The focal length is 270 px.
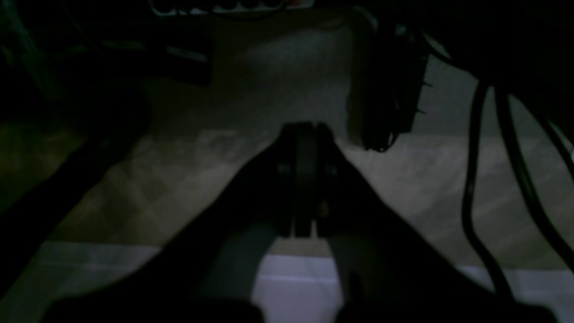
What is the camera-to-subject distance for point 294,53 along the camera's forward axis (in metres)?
0.621

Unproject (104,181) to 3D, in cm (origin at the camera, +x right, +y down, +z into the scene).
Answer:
(-60.8, 6.7, 92.9)

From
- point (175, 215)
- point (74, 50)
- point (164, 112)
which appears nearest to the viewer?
point (74, 50)

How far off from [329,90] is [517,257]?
919mm

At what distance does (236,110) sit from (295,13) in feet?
0.920

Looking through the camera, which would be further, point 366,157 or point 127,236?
point 127,236

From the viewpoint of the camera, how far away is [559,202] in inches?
30.40

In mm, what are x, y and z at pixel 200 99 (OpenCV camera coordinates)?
(-225, -163, 718)

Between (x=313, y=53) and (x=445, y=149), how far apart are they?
444 mm

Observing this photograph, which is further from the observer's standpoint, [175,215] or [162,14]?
[175,215]

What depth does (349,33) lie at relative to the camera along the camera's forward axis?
584 mm

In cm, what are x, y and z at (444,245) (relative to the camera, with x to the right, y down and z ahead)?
(56.4, 30.1, 94.6)

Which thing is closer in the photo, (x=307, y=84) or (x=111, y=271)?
(x=307, y=84)

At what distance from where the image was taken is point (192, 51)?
2.010 ft

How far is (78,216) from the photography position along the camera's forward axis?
1.051m

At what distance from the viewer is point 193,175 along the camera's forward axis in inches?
34.47

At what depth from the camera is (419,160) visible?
75.3 cm

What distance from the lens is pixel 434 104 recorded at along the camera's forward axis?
65.4cm

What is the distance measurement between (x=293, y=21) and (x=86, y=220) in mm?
1053

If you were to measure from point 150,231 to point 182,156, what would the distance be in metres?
0.418

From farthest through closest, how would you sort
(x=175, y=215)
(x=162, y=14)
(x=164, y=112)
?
(x=175, y=215) → (x=164, y=112) → (x=162, y=14)

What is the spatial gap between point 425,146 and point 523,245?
1.858 ft

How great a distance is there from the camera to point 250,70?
2.159 ft
